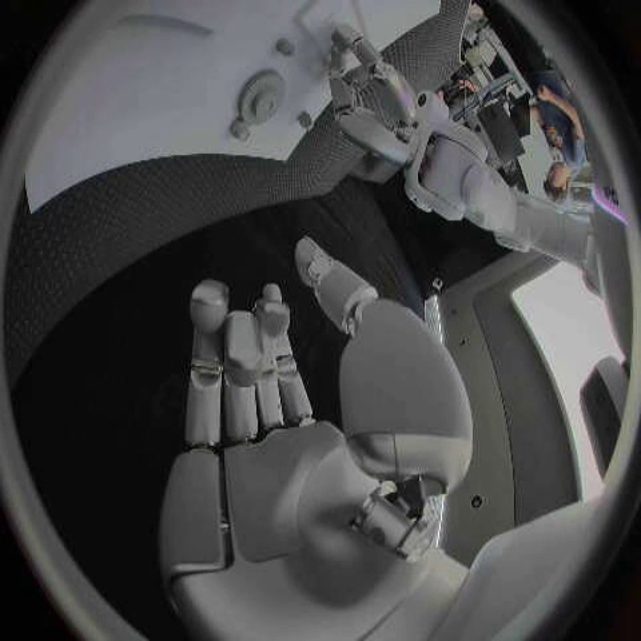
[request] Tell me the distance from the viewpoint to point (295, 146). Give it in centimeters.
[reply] ~29.4 centimeters
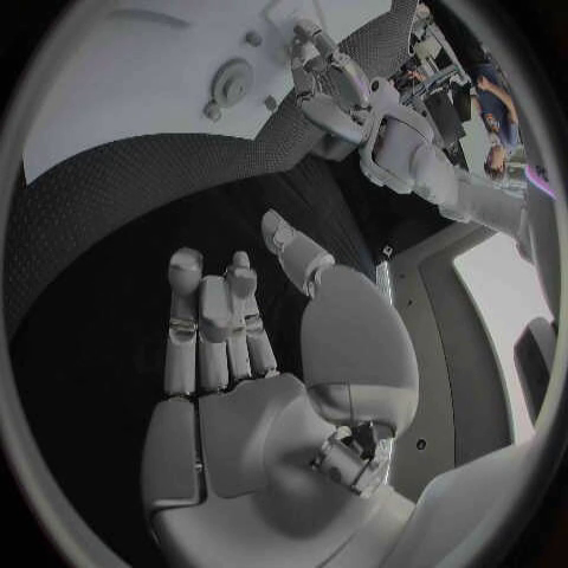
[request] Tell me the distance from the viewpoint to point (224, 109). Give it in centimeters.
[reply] ~17.8 centimeters
